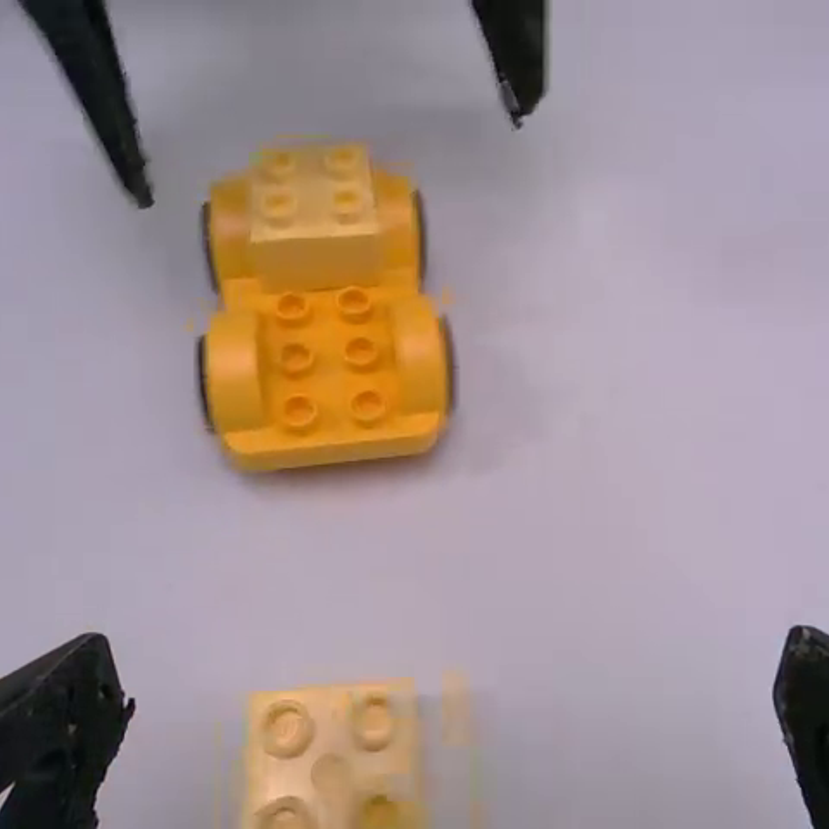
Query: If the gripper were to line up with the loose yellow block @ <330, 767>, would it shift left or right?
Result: left
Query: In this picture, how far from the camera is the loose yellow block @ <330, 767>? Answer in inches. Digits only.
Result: 4.8
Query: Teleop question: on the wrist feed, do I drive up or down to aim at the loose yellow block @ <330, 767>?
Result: down
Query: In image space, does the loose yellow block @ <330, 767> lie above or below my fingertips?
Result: below
